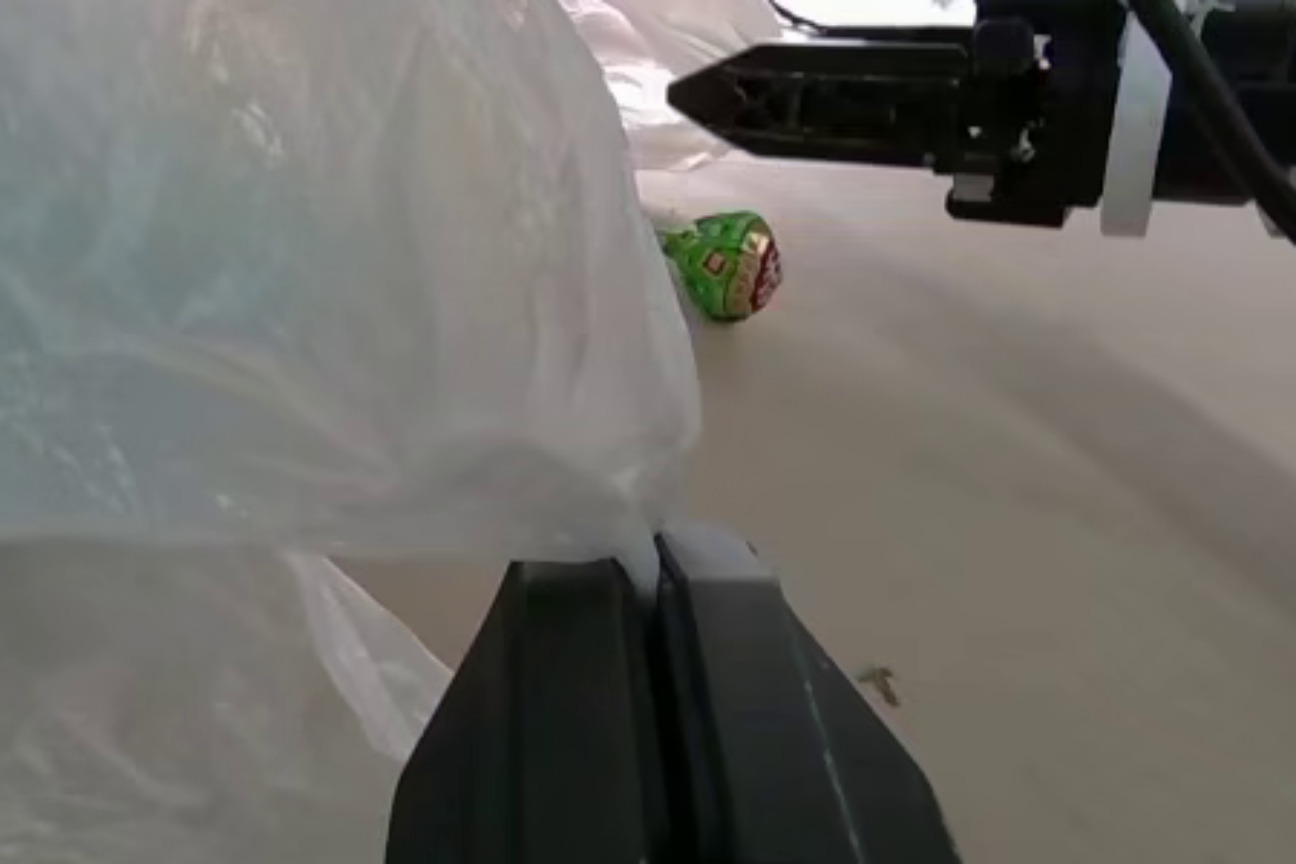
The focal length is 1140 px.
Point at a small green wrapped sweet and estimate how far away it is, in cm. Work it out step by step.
Position in the image: (727, 266)
Edges: (709, 216), (744, 320)
Apparent span = √((744 − 709)² + (320 − 216)²) = 110 px
True span ≈ 2.5 cm
Depth = focal length × true span ÷ apparent span = 1140 × 2.5 ÷ 110 = 25.9 cm
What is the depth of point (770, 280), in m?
0.27
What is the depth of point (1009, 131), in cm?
26.0
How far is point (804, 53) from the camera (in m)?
0.28
